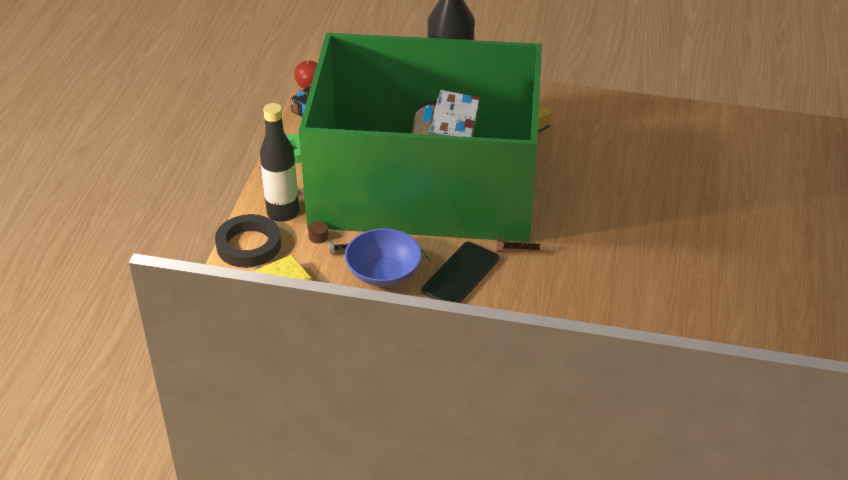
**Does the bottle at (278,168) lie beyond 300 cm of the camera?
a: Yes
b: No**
b

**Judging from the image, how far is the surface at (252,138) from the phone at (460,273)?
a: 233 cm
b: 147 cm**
b

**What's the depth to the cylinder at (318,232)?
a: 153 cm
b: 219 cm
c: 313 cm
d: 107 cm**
b

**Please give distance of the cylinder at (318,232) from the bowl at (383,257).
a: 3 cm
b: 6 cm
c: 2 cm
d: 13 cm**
d

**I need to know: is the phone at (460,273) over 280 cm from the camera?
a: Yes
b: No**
b

